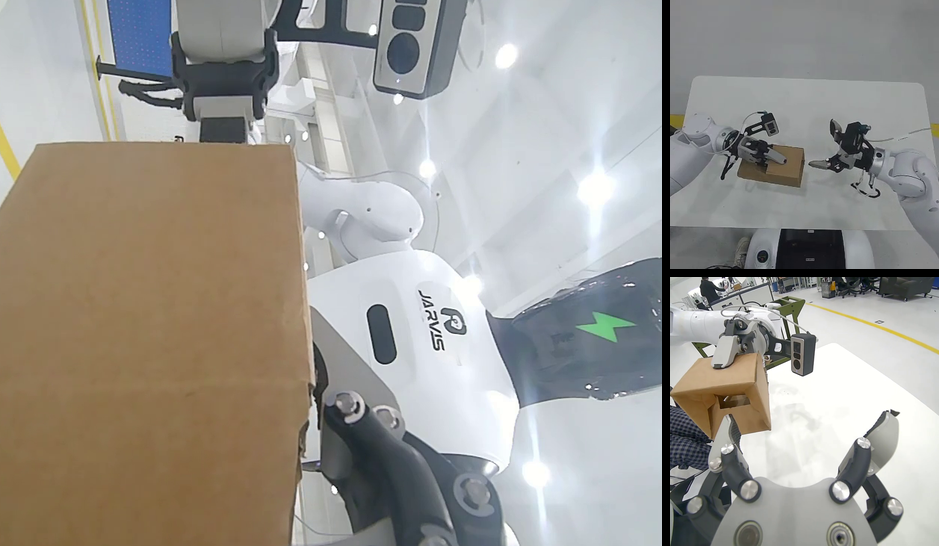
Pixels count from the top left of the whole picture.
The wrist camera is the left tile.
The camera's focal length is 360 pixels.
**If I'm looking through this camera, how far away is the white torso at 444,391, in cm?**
35.4 cm

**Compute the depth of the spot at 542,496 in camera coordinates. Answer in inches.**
147.1 in

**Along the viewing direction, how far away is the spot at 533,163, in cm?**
430.4 cm

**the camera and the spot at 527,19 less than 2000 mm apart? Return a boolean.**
false

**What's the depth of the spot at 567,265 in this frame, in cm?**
405.7 cm

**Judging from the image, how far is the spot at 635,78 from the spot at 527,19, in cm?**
140.6 cm

